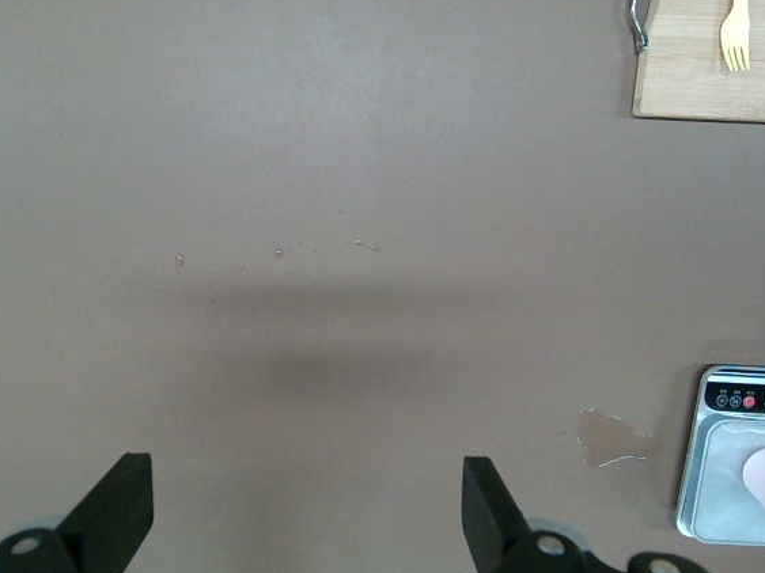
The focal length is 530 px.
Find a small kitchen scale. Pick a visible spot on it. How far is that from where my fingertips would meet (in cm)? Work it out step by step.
Where the fingertips would meet: pixel (309, 468), depth ≈ 16.4 cm
Small kitchen scale: pixel (726, 493), depth ≈ 55.9 cm
Forward = object depth − fingertip depth = 55.9 − 16.4 = 39.5 cm
Right of the fingertips ≈ 42.1 cm
Down from the fingertips ≈ 17.8 cm
Total distance = √(forward² + right² + down²) = √(39.5² + 42.1² + 17.8²) = 60.4 cm
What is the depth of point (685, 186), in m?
0.533
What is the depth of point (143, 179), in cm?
53.0
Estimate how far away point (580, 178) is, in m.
0.532
